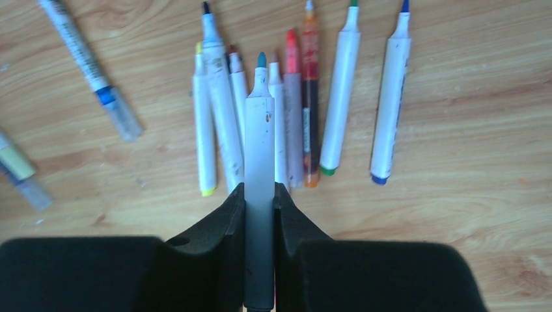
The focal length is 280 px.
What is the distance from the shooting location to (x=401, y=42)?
0.508ft

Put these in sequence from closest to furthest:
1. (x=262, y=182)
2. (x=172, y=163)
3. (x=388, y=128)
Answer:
(x=262, y=182) → (x=388, y=128) → (x=172, y=163)

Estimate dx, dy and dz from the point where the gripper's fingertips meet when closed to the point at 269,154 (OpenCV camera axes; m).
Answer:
(0.004, -0.019, -0.034)

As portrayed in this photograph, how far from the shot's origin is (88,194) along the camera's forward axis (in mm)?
256

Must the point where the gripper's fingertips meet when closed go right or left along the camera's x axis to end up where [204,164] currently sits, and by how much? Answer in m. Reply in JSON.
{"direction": "left", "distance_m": 0.046}

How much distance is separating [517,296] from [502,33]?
19.4 cm

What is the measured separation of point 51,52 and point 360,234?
275 millimetres

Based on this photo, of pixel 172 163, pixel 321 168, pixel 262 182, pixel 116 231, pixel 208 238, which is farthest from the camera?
pixel 116 231

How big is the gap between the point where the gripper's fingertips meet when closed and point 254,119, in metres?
0.05

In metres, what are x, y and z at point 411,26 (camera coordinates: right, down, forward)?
(0.080, -0.074, 0.161)

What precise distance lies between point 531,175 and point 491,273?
0.08m

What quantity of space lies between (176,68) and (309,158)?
0.369ft

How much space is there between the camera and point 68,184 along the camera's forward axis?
256mm

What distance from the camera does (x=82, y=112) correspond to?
0.737ft

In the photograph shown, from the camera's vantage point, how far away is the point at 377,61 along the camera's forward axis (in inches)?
6.73

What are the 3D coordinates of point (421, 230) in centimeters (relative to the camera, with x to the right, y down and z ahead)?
(11.0, 5.7, 20.7)

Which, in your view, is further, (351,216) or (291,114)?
(351,216)

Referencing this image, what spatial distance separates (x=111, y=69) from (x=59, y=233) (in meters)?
0.19

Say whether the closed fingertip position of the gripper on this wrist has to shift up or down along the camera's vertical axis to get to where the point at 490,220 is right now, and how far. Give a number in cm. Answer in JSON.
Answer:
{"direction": "down", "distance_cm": 2.7}

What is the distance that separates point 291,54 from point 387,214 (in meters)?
0.13

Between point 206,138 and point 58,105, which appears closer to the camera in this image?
point 206,138

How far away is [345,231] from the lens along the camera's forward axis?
0.717 ft

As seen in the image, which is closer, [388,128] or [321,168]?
[388,128]

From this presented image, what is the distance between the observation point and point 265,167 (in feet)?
0.38

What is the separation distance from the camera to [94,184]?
0.25 metres

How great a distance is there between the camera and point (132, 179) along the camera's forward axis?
0.787 ft

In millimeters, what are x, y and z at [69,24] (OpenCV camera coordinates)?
(-141, -90, 192)
